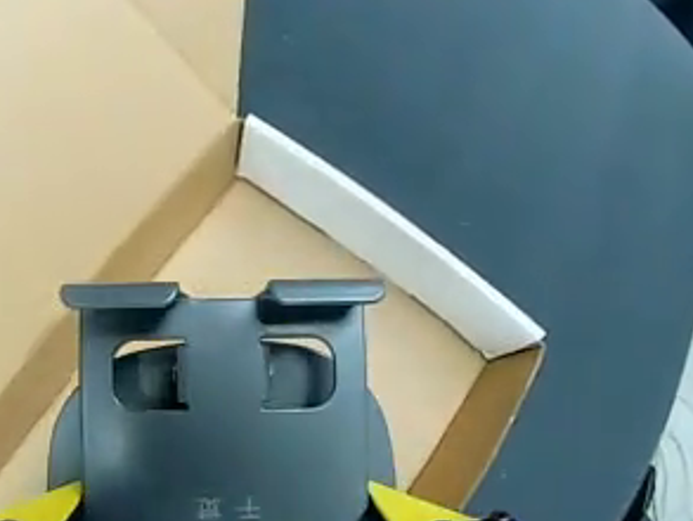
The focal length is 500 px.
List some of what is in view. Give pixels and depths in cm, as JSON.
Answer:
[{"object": "box", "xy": [412, 259], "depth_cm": 18.7}, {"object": "phone stand", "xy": [223, 448], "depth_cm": 9.1}]

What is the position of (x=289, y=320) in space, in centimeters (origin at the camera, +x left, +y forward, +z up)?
(1.2, 10.2, -1.2)

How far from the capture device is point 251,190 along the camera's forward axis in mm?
207

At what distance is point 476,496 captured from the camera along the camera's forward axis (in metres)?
0.19

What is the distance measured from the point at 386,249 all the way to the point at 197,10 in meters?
0.11

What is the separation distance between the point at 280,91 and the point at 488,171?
0.364 feet

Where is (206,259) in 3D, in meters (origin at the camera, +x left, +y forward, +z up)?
(0.055, 0.193, 0.001)

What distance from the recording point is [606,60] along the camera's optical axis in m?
0.33

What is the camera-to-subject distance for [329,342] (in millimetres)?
104

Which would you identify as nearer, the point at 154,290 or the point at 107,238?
the point at 154,290

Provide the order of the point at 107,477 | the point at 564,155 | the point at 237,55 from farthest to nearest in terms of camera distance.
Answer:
1. the point at 564,155
2. the point at 237,55
3. the point at 107,477

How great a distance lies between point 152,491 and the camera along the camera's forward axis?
0.09 m

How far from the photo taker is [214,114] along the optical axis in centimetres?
16.6

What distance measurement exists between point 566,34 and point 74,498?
392 mm

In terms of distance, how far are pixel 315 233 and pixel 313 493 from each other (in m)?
0.13

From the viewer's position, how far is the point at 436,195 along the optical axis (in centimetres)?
23.4

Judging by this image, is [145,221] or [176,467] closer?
[176,467]

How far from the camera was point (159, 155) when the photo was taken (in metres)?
0.15
